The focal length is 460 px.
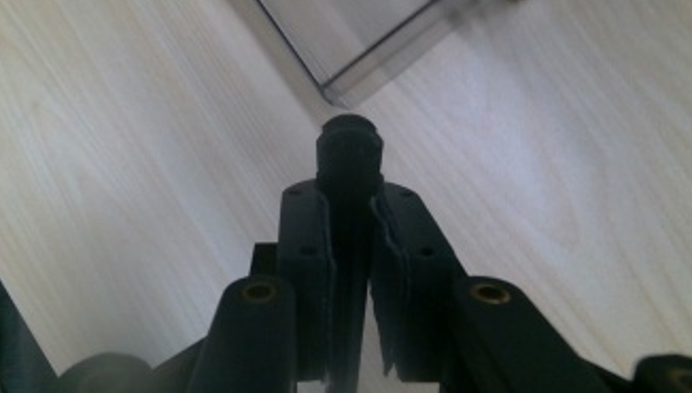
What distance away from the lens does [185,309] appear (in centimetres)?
21.2

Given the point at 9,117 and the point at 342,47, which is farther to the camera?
the point at 9,117

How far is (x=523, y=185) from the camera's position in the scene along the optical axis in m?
0.190

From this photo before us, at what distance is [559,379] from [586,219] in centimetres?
14.9

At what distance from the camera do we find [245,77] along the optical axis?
19.9 cm

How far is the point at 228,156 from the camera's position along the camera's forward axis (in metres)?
0.203

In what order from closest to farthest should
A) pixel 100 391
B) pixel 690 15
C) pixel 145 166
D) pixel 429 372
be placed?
pixel 100 391 → pixel 429 372 → pixel 690 15 → pixel 145 166

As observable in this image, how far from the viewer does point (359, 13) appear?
191 mm

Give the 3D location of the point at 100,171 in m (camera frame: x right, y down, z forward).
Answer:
(-0.118, -0.012, 0.211)

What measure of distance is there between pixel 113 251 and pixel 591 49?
223 mm

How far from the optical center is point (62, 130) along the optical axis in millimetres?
212

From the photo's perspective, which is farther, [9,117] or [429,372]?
[9,117]

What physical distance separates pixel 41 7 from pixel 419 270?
23.1 centimetres

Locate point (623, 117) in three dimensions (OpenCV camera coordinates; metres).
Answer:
(0.104, -0.030, 0.183)

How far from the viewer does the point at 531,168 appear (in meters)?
0.189

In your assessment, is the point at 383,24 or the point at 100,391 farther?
the point at 383,24

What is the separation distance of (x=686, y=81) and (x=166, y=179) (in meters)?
0.212

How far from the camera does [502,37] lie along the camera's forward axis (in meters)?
0.185

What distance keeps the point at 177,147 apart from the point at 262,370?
0.170 metres

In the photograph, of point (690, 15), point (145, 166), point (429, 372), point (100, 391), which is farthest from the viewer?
point (145, 166)

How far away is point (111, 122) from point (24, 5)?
0.243 ft

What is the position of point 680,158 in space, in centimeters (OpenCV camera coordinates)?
(12.4, -1.4, 18.2)

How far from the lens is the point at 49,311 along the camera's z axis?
0.220 metres
